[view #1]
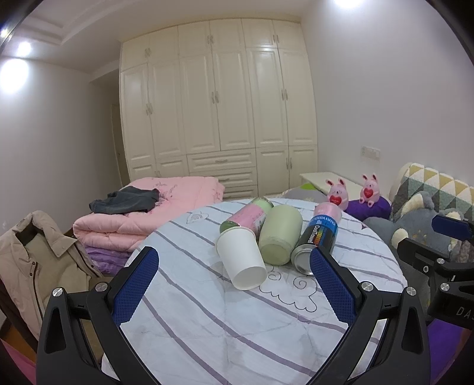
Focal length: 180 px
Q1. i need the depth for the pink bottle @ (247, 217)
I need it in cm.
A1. Approximately 35.0cm.

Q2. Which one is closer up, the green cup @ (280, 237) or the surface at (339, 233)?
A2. The green cup @ (280, 237).

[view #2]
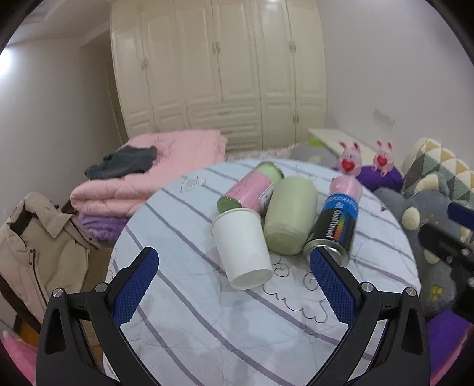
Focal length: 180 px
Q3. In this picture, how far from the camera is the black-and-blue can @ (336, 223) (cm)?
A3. Approximately 20.3cm.

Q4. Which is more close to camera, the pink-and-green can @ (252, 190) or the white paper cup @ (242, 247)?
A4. The white paper cup.

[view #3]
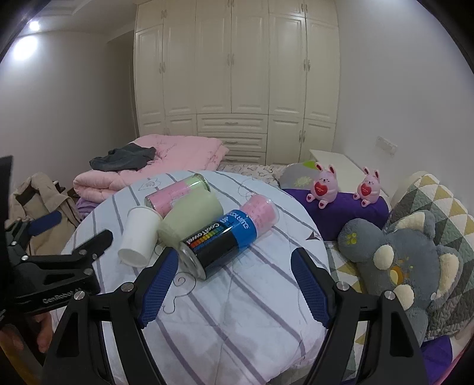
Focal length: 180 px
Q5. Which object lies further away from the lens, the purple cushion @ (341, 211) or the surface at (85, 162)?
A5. The surface at (85, 162).

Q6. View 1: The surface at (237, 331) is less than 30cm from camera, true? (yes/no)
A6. Yes.

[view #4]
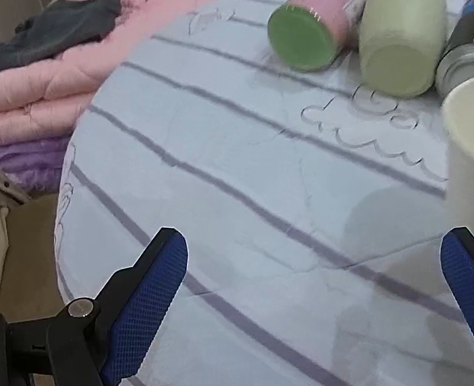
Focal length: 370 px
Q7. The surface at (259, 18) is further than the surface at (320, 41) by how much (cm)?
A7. Approximately 12.1cm.

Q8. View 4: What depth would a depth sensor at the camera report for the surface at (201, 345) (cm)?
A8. Approximately 17.3cm.

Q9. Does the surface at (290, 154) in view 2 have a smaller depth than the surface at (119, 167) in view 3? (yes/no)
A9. No.

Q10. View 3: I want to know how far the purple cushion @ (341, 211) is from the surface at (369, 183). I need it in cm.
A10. Approximately 18.6cm.

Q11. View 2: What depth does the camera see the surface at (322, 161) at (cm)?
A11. Approximately 104.9cm.

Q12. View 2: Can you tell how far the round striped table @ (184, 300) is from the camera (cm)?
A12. Approximately 19.7cm.

